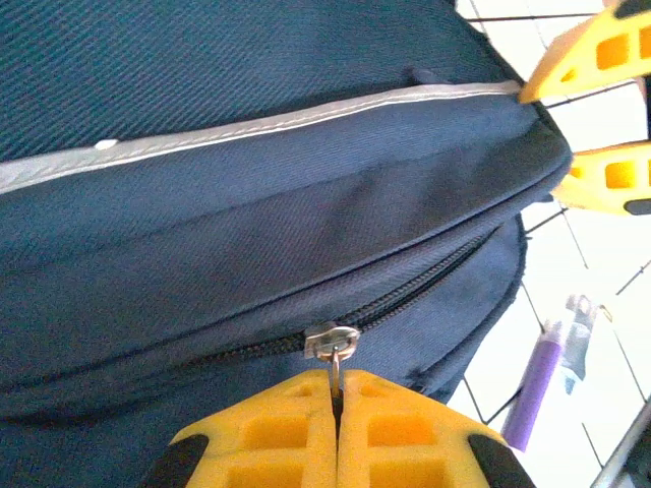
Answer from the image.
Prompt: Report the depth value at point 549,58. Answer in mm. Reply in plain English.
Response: Roughly 158 mm.

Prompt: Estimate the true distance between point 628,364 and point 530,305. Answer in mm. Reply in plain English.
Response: ~146 mm

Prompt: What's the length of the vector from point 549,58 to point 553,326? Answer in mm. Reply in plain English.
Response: It comes to 244 mm.

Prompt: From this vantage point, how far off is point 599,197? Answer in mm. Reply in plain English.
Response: Its depth is about 155 mm.

